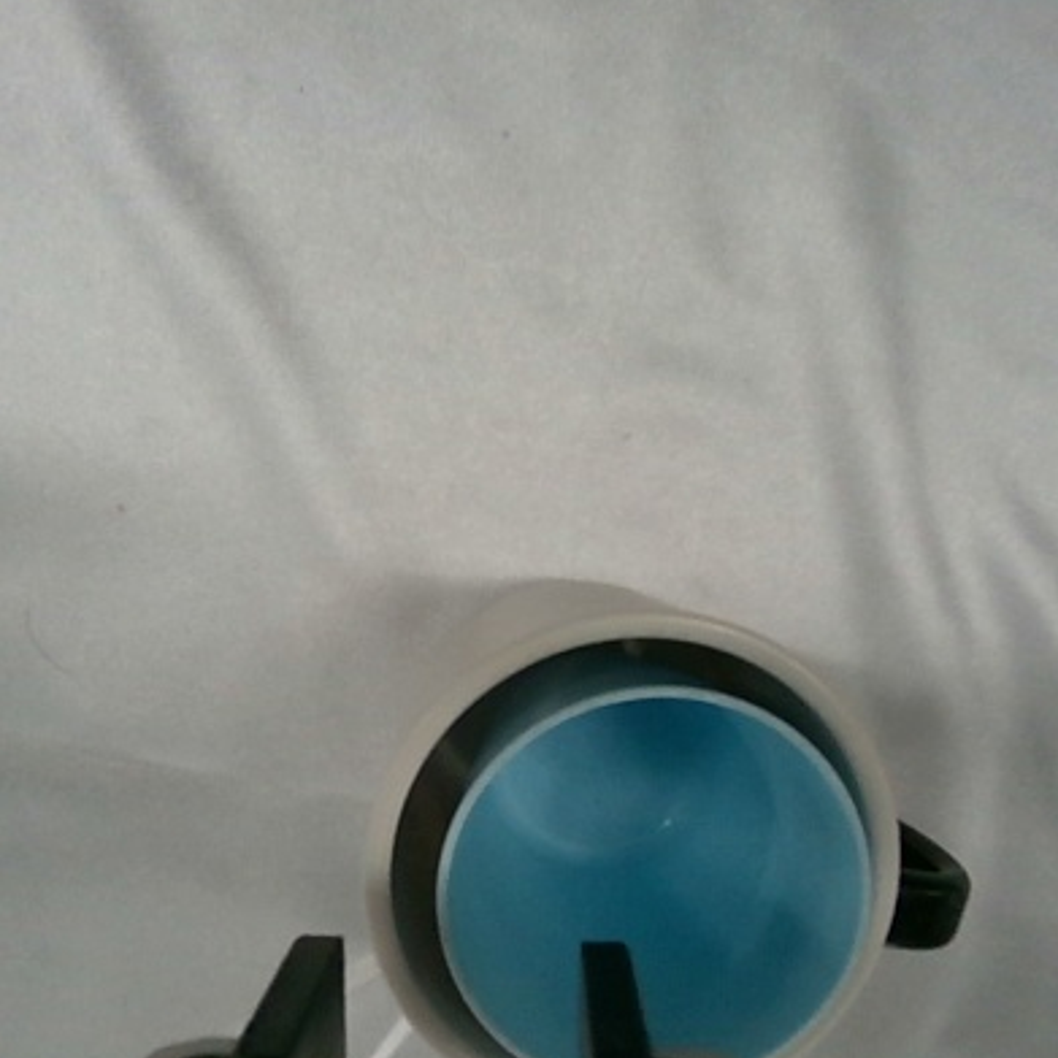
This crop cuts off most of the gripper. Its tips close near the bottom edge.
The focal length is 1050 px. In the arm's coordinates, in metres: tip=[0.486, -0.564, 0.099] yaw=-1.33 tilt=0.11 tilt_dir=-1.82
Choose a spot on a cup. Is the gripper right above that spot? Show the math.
Cup: pixel (621, 769)
Spot straight below the gripper: (457, 999)
Gap right in the picture ≈ 0.044 m
Gap up in the picture ≈ 0.014 m
Picture right, in the arm's axes = (cos(yaw), sin(yaw)) = (cos(-1.33), sin(-1.33)) = (0.238, -0.971)
Picture up, in the arm's axes = (-sin(yaw), cos(yaw)) = (0.971, 0.238)
Move = gap right × picture right + gap up × picture up = 0.044 × (0.238, -0.971) + 0.014 × (0.971, 0.238) = (0.024, -0.039) m
Target = tip + move = (0.486, -0.564) + (0.024, -0.039) = (0.510, -0.603) m
Length of the move = √(0.024² + (-0.039)²) = 0.046 m
Lined up (within 0.02 m)? 0.046 ≥ 0.02, so no
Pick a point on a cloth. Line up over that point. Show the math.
Cloth: pixel (142, 342)
Spot straight below the gripper: (457, 999)
Gap right in the picture ≈ -0.065 m
Gap up in the picture ≈ 0.119 m
Picture right, in the arm's axes = (cos(yaw), sin(yaw)) = (cos(-1.33), sin(-1.33)) = (0.238, -0.971)
Picture up, in the arm's axes = (-sin(yaw), cos(yaw)) = (0.971, 0.238)
Move = gap right × picture right + gap up × picture up = -0.065 × (0.238, -0.971) + 0.119 × (0.971, 0.238) = (0.100, 0.091) m
Target = tip + move = (0.486, -0.564) + (0.100, 0.091) = (0.586, -0.473) m
Length of the move = √(0.100² + 0.091²) = 0.135 m
Lined up to begin with (within 0.02 m)? 0.135 ≥ 0.02, so no
